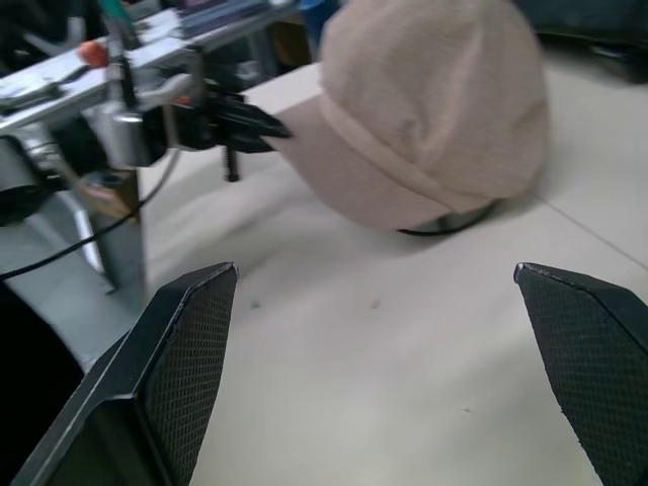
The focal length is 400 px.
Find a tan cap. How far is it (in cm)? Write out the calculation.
Position in the image: (423, 127)
Opposite edges: (279, 114), (547, 114)
Span in pixels = 547 − 279 = 268 px
Physical span ≈ 21.5 cm
Distance = focal length × physical span / span in pixels = 400 × 21.5 / 268 = 32.1 cm
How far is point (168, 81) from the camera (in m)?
0.33
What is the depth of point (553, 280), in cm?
8.7
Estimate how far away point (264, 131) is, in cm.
34.0
